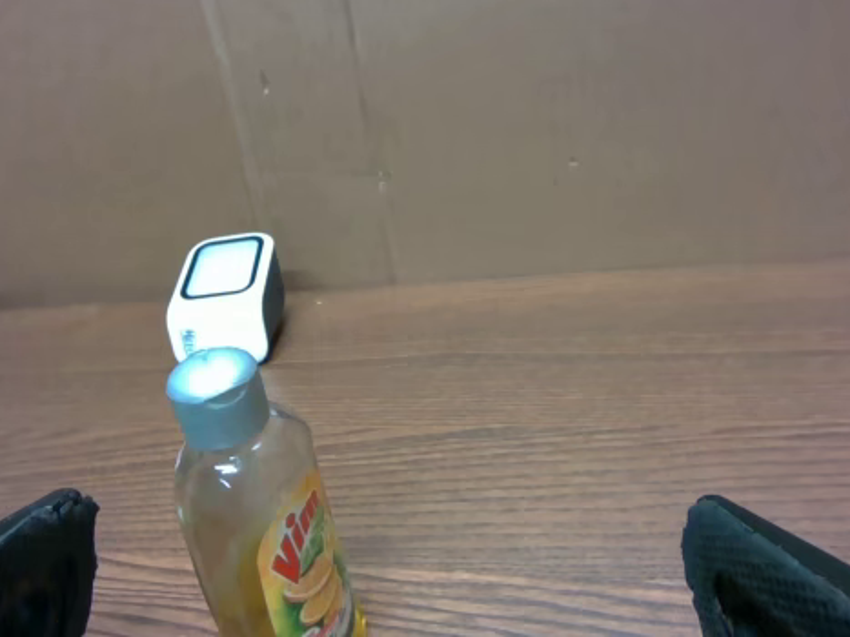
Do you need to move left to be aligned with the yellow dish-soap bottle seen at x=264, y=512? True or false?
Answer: true
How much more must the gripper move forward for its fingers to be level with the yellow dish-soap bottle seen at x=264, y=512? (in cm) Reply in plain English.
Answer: The fingertips would come level with the yellow dish-soap bottle seen at x=264, y=512 after a forward move of 9.1 cm.
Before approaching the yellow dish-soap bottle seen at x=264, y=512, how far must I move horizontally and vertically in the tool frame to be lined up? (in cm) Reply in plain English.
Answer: The alignment correction needed for the yellow dish-soap bottle seen at x=264, y=512 in the gripper frame is 5.0 cm to the left and 8.5 cm down.
